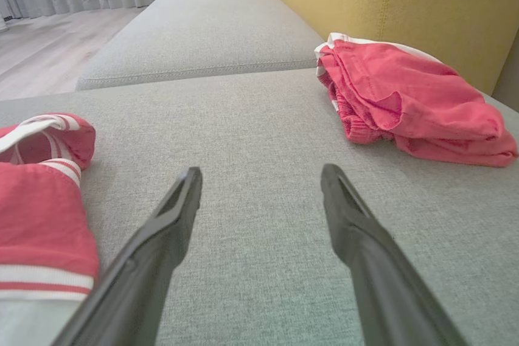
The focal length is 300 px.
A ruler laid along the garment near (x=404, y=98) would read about 17.3 cm.
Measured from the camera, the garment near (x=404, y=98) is 21.2 cm away.
